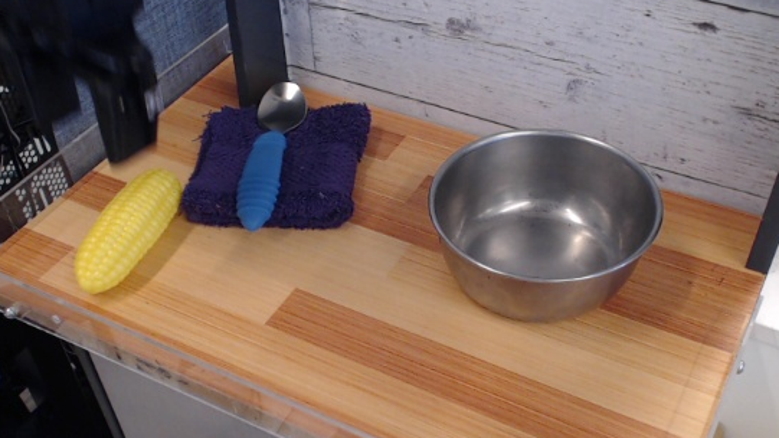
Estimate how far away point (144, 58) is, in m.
0.391
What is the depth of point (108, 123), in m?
0.411
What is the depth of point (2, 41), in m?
0.426
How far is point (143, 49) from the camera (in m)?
0.396
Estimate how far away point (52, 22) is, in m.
0.396
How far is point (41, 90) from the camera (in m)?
0.447
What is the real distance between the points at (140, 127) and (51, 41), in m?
0.057
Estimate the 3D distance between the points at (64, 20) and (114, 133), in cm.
5.4
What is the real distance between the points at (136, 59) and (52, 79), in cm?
8.6
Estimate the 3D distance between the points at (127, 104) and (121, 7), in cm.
4.7
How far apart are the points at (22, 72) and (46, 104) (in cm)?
2.4
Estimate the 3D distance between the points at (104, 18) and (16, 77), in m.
0.065
